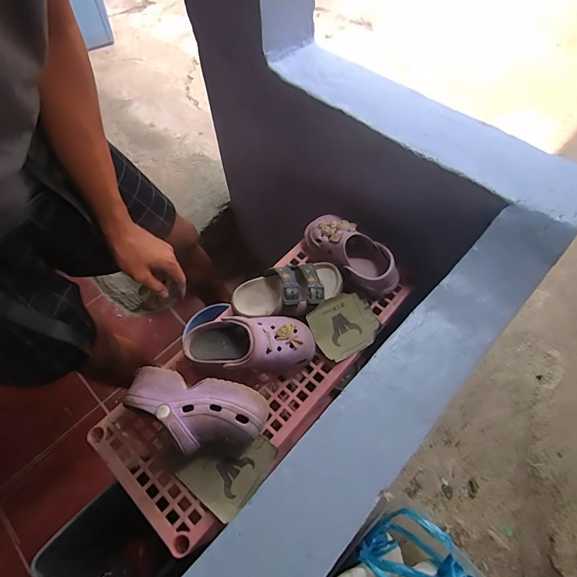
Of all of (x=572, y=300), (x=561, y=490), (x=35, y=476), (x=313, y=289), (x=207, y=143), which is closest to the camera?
(x=313, y=289)

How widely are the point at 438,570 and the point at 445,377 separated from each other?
236 millimetres

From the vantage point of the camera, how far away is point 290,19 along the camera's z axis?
62.9 centimetres

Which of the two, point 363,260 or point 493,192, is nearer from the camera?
point 493,192

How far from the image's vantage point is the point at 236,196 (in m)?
1.10

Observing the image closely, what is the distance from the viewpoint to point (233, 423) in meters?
0.46

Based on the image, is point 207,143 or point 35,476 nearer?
point 35,476

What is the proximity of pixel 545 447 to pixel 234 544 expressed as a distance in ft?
2.13

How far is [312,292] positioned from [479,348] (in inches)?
9.97

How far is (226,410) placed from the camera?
1.516 feet

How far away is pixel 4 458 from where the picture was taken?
100.1 cm

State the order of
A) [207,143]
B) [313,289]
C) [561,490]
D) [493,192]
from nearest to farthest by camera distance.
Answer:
[493,192], [313,289], [561,490], [207,143]

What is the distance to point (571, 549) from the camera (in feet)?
2.02

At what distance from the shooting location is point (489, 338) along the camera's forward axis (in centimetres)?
44.7

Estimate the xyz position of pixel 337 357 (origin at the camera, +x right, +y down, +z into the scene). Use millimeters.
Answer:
(78, 108, 570)

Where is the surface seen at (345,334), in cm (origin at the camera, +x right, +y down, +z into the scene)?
(9.4, 7.6, 59.9)

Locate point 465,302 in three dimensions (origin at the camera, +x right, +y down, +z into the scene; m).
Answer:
(0.229, 0.018, 0.466)

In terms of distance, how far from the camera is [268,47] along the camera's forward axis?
63.3cm

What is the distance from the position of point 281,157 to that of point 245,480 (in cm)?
73.6

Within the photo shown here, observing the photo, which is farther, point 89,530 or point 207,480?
point 89,530

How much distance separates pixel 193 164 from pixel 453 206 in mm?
975

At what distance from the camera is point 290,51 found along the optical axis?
668 mm

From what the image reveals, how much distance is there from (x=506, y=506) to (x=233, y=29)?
100.2cm
